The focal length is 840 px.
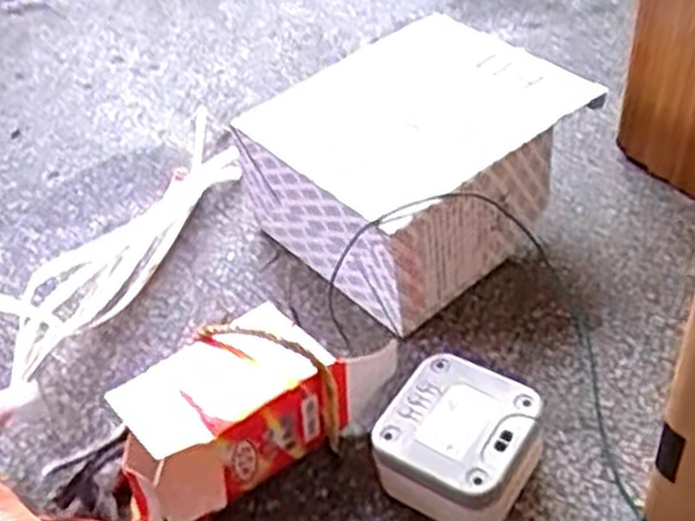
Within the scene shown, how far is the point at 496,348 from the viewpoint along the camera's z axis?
507 millimetres

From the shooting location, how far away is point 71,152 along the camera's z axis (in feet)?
2.272

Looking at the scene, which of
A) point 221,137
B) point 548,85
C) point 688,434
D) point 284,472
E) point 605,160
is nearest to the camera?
point 688,434

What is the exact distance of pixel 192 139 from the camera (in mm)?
682

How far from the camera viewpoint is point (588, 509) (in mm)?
425

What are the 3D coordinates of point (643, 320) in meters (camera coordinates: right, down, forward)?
(0.182, 0.037, 0.507)

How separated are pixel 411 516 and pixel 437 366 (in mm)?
78

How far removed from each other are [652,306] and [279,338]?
0.781ft

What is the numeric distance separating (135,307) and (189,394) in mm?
158

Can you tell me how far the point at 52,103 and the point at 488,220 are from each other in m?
0.425

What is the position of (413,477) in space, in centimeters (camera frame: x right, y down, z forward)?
(3.2, 10.6, 41.0)

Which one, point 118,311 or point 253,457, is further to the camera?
point 118,311

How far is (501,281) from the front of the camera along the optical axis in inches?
21.31

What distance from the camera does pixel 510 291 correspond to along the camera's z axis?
0.535m

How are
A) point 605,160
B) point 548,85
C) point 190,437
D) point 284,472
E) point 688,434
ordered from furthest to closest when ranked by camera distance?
point 605,160
point 548,85
point 284,472
point 190,437
point 688,434

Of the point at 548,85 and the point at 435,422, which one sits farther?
the point at 548,85

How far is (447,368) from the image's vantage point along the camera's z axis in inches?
17.39

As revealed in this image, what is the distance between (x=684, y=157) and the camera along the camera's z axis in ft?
1.907

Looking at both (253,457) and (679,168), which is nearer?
(253,457)

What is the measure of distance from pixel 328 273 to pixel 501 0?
38.0 centimetres

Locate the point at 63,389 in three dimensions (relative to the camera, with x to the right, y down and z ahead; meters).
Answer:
(-0.171, 0.078, 0.524)

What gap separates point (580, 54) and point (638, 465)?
0.399m

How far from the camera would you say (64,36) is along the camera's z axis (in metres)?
0.819
